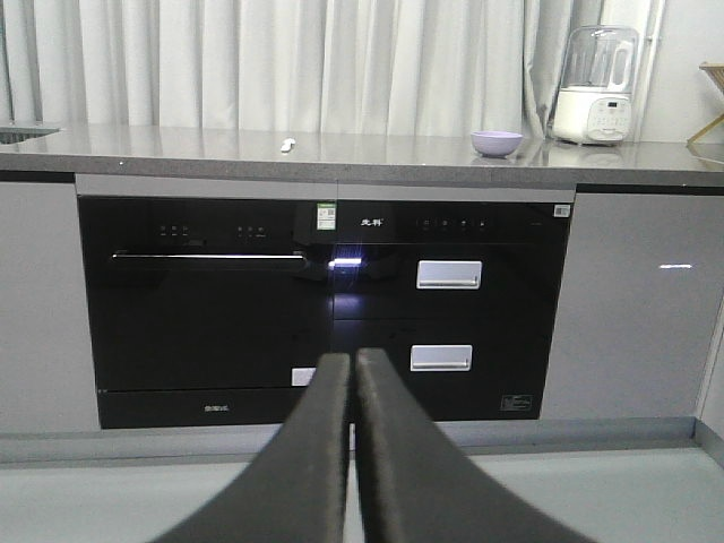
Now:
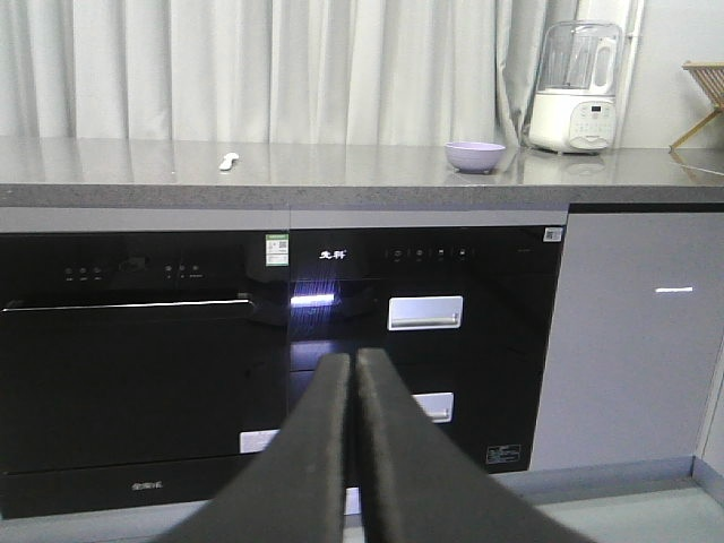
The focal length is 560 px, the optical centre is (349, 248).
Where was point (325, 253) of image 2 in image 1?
[365, 221]
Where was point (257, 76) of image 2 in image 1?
[311, 75]
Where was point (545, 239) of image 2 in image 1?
[555, 214]
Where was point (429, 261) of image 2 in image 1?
[453, 231]
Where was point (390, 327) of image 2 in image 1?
[419, 285]
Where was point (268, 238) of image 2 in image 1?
[319, 206]
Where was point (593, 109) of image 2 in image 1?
[609, 104]
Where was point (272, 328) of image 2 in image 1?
[319, 282]
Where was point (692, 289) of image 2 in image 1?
[692, 265]
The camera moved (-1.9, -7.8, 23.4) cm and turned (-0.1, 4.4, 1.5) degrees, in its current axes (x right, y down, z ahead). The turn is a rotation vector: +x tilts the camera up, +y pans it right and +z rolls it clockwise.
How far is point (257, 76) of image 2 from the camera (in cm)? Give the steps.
In image 1: (311, 75)
Lens distortion: small
With the camera's turn undone = (311, 75) rotated by (0.1, -4.4, -1.5) degrees = (263, 74)
Shift in x = 263 − 257 = 6 px, too small to triangulate
Depth by eye ≈ 160.5 cm
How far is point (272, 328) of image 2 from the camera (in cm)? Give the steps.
In image 1: (319, 282)
Lens distortion: small
With the camera's turn undone = (319, 282) rotated by (0.1, -4.4, -1.5) degrees = (277, 283)
Shift in y = 283 − 328 = -45 px
Pixels from centre = 283 − 248 = 35 px
Depth = (focal length × move down − pixels from centre × move ahead) / shift = (560 × (-7.8) − 35 × 23.4) / (-45) = (-4368 − 819) / (-45) = -5187 / (-45) = 115.3 cm
